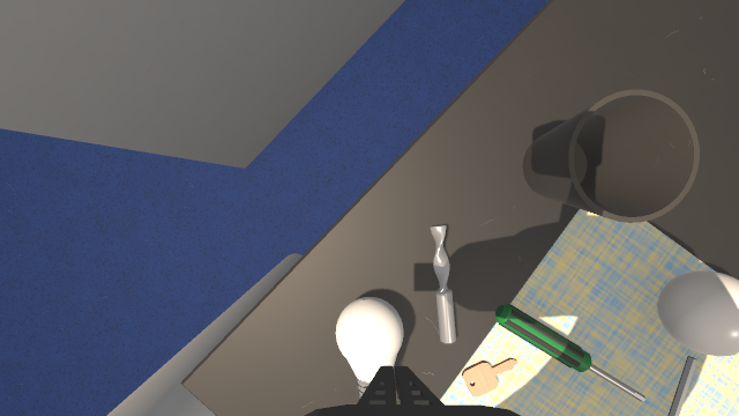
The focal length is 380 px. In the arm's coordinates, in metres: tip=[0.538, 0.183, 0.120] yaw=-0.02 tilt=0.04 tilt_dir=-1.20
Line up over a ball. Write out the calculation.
Ball: at (702, 312)
Going straight down, the gripper lands at: (380, 286)
Gap right in the picture ~ 0.205 m
Gap up in the picture ~ -0.006 m
Picture right, in the arm's axes = (cos(yaw), sin(yaw)) = (cos(-0.02), sin(-0.02)) = (1.000, -0.020)
Picture up, in the arm's axes = (-sin(yaw), cos(yaw)) = (0.020, 1.000)
Move = gap right * picture right + gap up * picture up = 0.205 * (1.000, -0.020) + (-0.006) * (0.020, 1.000) = (0.205, -0.010) m
New position = tip + move = (0.538, 0.183) + (0.205, -0.010) = (0.743, 0.173) m
Distance to move = sqrt(0.205**2 + (-0.010)**2) = 0.205 m
Lined up to begin with (within 0.02 m)? 0.205 >= 0.02, so no
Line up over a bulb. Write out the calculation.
Bulb: at (368, 338)
Going straight down, the gripper lands at: (380, 286)
Gap right in the picture ~ -0.009 m
Gap up in the picture ~ -0.021 m
Picture right, in the arm's axes = (cos(yaw), sin(yaw)) = (cos(-0.02), sin(-0.02)) = (1.000, -0.020)
Picture up, in the arm's axes = (-sin(yaw), cos(yaw)) = (0.020, 1.000)
Move = gap right * picture right + gap up * picture up = -0.009 * (1.000, -0.020) + (-0.021) * (0.020, 1.000) = (-0.009, -0.021) m
New position = tip + move = (0.538, 0.183) + (-0.009, -0.021) = (0.529, 0.162) m
Distance to move = sqrt((-0.009)**2 + (-0.021)**2) = 0.023 m
Lined up to begin with (within 0.02 m)? 0.023 >= 0.02, so no
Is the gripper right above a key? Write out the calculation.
Key: at (485, 376)
Going straight down, the gripper lands at: (380, 286)
Gap right in the picture ~ 0.080 m
Gap up in the picture ~ -0.068 m
Picture right, in the arm's axes = (cos(yaw), sin(yaw)) = (cos(-0.02), sin(-0.02)) = (1.000, -0.020)
Picture up, in the arm's axes = (-sin(yaw), cos(yaw)) = (0.020, 1.000)
Move = gap right * picture right + gap up * picture up = 0.080 * (1.000, -0.020) + (-0.068) * (0.020, 1.000) = (0.079, -0.070) m
New position = tip + move = (0.538, 0.183) + (0.079, -0.070) = (0.617, 0.113) m
Distance to move = sqrt(0.079**2 + (-0.070)**2) = 0.106 m
Lined up (within 0.02 m)? 0.106 >= 0.02, so no
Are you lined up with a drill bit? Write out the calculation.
Drill bit: at (443, 290)
Going straight down, the gripper lands at: (380, 286)
Gap right in the picture ~ 0.047 m
Gap up in the picture ~ -0.001 m
Picture right, in the arm's axes = (cos(yaw), sin(yaw)) = (cos(-0.02), sin(-0.02)) = (1.000, -0.020)
Picture up, in the arm's axes = (-sin(yaw), cos(yaw)) = (0.020, 1.000)
Move = gap right * picture right + gap up * picture up = 0.047 * (1.000, -0.020) + (-0.001) * (0.020, 1.000) = (0.047, -0.002) m
New position = tip + move = (0.538, 0.183) + (0.047, -0.002) = (0.585, 0.181) m
Distance to move = sqrt(0.047**2 + (-0.002)**2) = 0.047 m
Lined up (within 0.02 m)? 0.047 >= 0.02, so no
